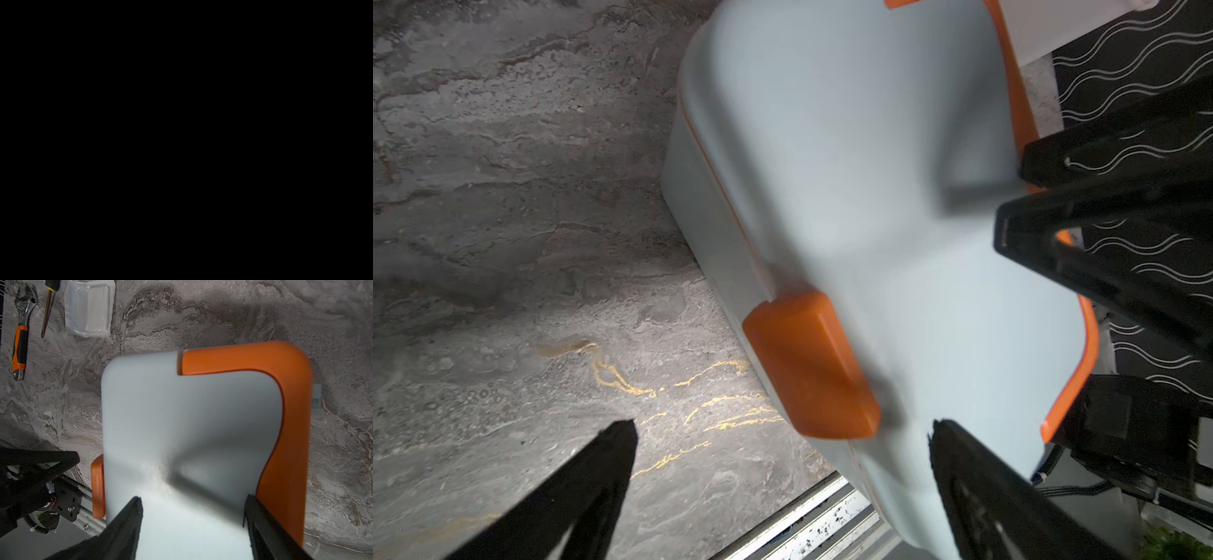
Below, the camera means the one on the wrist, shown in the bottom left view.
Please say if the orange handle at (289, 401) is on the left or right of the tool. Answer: right
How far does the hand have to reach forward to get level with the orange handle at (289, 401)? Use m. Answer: 0.018
